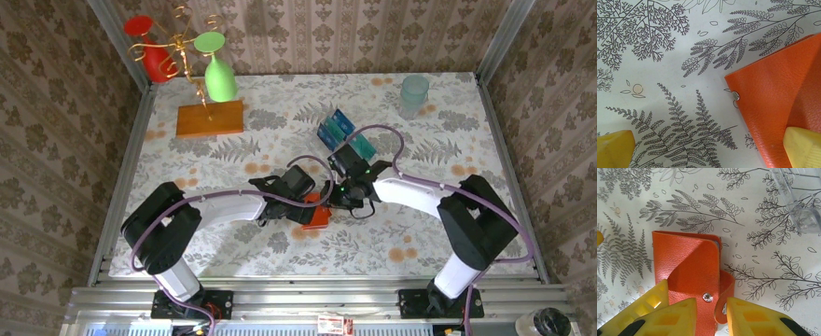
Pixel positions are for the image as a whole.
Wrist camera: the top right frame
Prompt: The gripper must shift which way to line up with the card holder @ (778, 100), left or right?
(a) right
(b) left
Response: (a) right

Prompt: The card holder @ (778, 100): how far above or below the gripper axis, as the wrist camera sees it?
(a) up by 2.2 centimetres
(b) down by 2.2 centimetres
Response: (a) up by 2.2 centimetres

